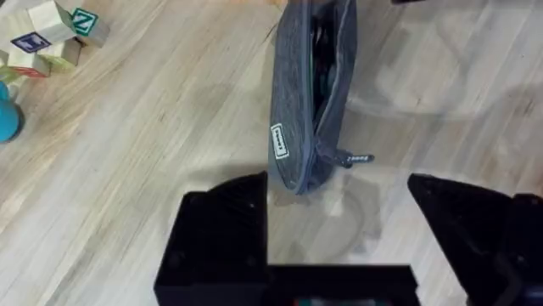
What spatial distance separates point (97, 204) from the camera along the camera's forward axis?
1.209 feet

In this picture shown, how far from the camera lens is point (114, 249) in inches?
14.25

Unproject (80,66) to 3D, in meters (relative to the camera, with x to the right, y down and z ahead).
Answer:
(-0.239, -0.113, 0.391)

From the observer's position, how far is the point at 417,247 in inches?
14.60

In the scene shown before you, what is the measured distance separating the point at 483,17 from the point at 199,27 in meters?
0.378

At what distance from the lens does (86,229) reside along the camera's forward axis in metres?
0.364

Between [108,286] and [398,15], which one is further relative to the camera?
[398,15]

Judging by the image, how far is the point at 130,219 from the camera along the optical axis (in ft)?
1.204

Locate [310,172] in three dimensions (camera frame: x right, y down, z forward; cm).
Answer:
(4.3, 1.7, 31.7)

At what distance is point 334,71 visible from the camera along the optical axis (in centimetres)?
32.3

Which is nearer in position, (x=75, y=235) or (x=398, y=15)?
(x=75, y=235)

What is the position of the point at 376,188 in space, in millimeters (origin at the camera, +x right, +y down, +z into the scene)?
(132, 39, 379)

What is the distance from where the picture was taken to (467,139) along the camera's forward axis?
391 millimetres

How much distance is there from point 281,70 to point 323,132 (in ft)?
0.303

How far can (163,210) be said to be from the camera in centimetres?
36.9

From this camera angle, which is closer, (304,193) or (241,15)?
(304,193)

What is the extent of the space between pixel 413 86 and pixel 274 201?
232 mm

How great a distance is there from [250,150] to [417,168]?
0.208 metres

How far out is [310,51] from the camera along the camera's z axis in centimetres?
30.2

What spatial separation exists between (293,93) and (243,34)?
14.1cm

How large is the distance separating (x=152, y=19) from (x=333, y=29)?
0.232 metres
